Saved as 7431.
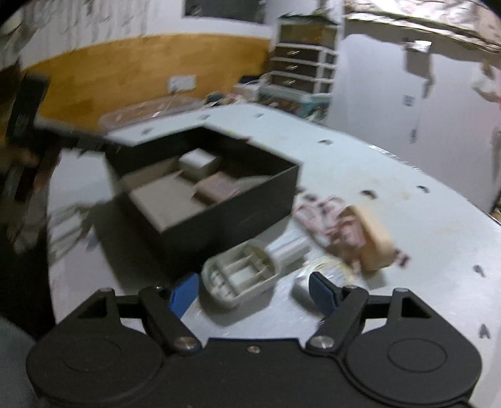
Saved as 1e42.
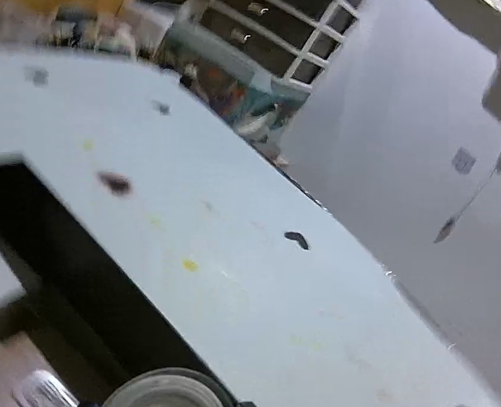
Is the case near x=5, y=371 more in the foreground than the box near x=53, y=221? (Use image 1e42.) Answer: yep
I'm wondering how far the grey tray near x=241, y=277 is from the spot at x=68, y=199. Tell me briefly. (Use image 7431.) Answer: About 32.6 centimetres, straight-line.
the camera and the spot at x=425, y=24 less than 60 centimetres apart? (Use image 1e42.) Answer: nope
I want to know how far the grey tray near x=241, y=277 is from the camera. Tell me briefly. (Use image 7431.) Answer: About 19.6 centimetres from the camera.
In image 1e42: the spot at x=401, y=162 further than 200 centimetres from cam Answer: nope
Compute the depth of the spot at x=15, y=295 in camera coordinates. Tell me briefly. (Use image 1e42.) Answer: Somewhere near 19.3 centimetres.
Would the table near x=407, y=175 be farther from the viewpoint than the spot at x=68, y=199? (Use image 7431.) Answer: yep
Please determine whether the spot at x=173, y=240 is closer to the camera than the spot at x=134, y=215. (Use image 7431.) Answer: yep
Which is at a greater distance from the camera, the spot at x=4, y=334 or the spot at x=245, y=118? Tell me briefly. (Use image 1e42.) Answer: That's the spot at x=245, y=118.
